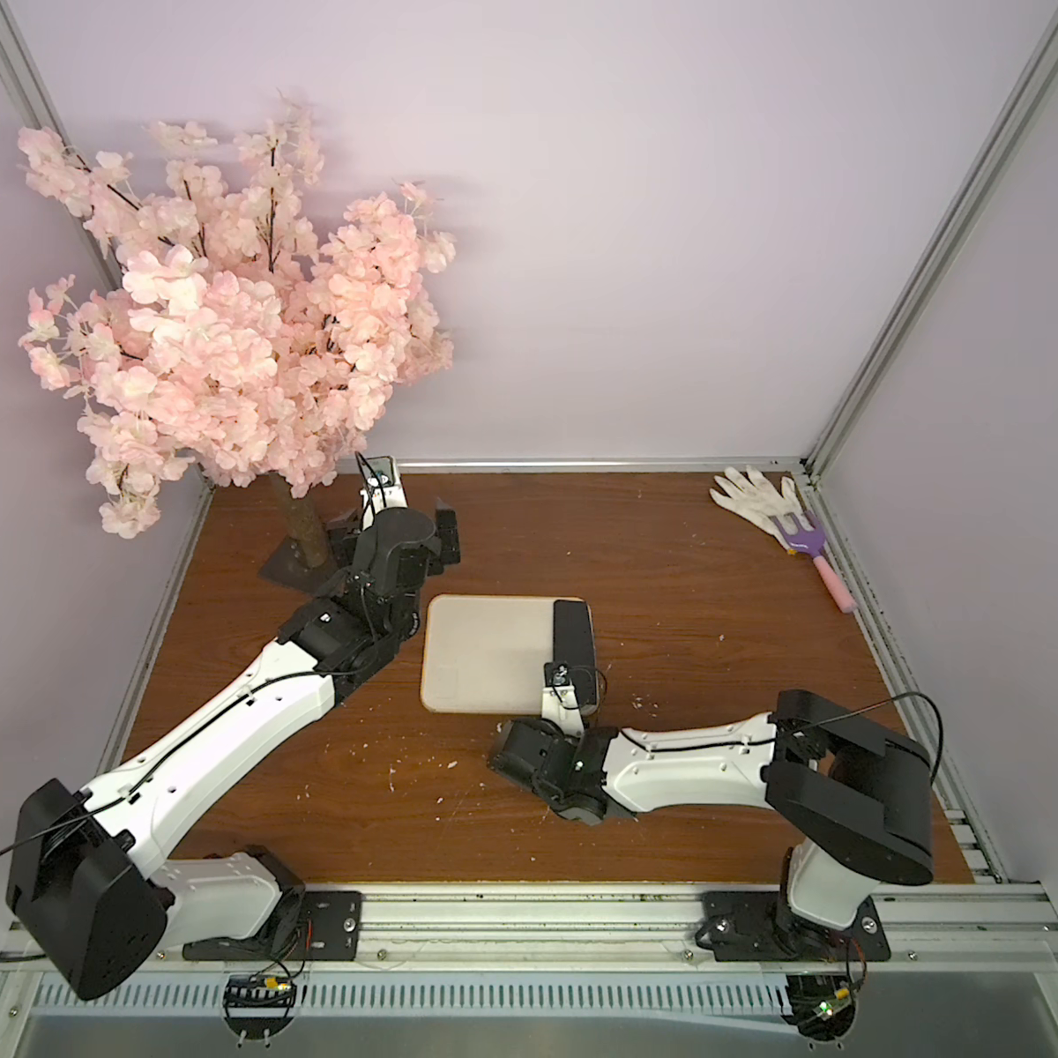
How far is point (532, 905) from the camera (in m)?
0.773
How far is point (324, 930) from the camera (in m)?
0.750
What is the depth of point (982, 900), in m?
0.777
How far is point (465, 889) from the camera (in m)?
0.778
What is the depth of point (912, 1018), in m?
0.698
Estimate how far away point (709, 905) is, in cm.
75.8
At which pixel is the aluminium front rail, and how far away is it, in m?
(409, 925), 0.767 m
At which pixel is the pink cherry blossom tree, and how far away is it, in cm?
(233, 312), 55.8 cm
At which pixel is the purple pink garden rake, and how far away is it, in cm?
(809, 539), 111.1 cm
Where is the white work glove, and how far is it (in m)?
(749, 498), 1.179 m
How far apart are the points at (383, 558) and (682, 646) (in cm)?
62.0
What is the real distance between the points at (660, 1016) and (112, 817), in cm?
62.7
